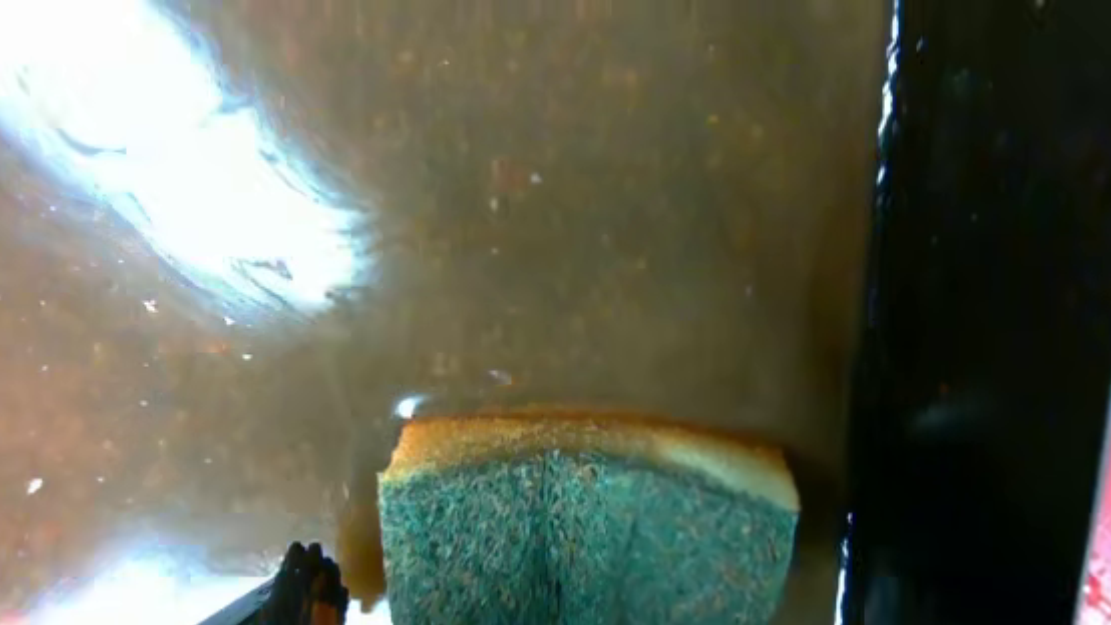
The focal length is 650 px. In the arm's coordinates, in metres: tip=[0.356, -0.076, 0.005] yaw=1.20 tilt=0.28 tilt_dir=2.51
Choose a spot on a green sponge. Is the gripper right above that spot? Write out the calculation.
Green sponge: pixel (588, 533)
Spot straight below the gripper: (601, 567)
Offset right in the image: about -0.002 m
Offset up in the image: about 0.006 m
Image right, in the arm's axes = (cos(yaw), sin(yaw)) = (cos(1.20), sin(1.20)) = (0.362, 0.932)
Image up, in the arm's axes = (-sin(yaw), cos(yaw)) = (-0.932, 0.362)
Move = offset right * image right + offset up * image up = -0.002 * (0.362, 0.932) + 0.006 * (-0.932, 0.362) = (-0.006, 0.000) m
Goal = tip + move = (0.356, -0.076) + (-0.006, 0.000) = (0.350, -0.076) m
Length of the move = sqrt((-0.006)^2 + 0.000^2) = 0.006 m
Lined up (within 0.02 m)? 0.006 < 0.02, so yes
